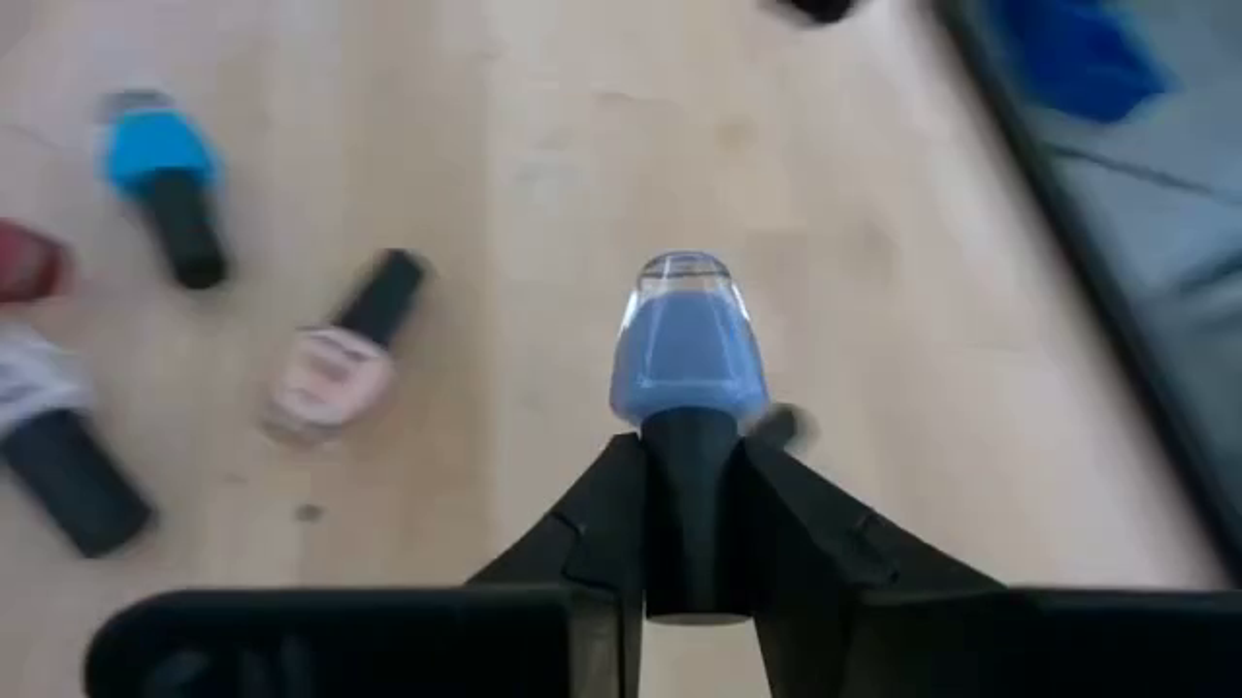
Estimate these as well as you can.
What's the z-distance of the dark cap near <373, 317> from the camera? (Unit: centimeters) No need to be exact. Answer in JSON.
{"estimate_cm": 17}
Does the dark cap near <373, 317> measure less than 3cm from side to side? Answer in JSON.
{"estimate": true}
